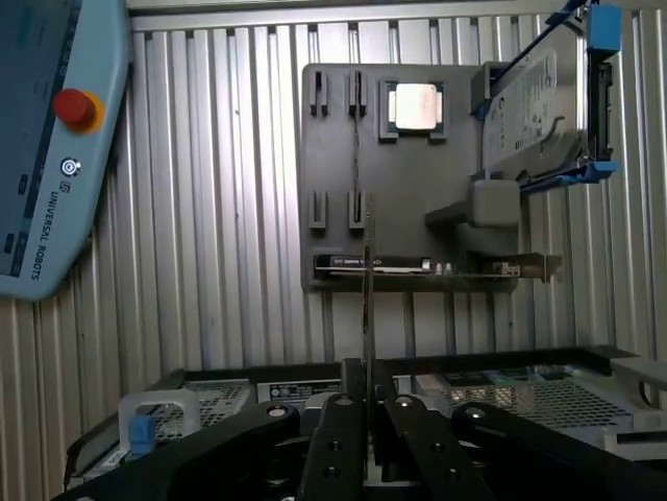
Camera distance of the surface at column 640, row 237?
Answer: Close to 40.3 centimetres.
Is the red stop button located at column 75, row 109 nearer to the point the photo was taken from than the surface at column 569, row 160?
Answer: nope
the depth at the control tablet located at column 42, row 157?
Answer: 36.1 centimetres or so.
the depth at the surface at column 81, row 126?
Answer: Looks like 35.3 centimetres.
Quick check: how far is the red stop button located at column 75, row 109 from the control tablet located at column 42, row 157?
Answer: Estimated: 6.0 centimetres.
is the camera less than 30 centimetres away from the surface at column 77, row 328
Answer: nope
